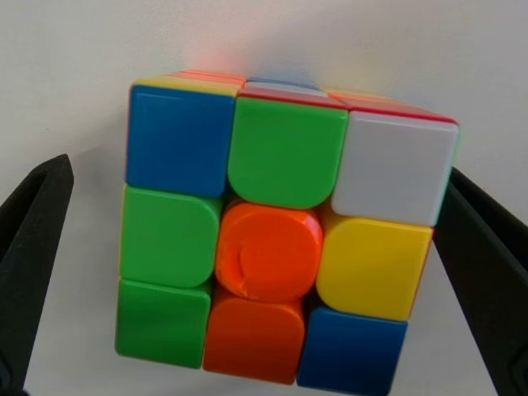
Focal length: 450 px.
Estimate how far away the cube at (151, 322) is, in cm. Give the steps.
Real size ≈ 1.8 cm
Edge pixels: (116, 320), (205, 326)
Size in the image = √((205 - 116)² + (326 - 320)²) = 89 px
Distance from the camera = focal length · real size / size in the image = 450 · 1.8 / 89 = 9.1 cm
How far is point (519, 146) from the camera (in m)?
0.126
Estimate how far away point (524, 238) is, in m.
0.086
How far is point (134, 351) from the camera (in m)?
0.091
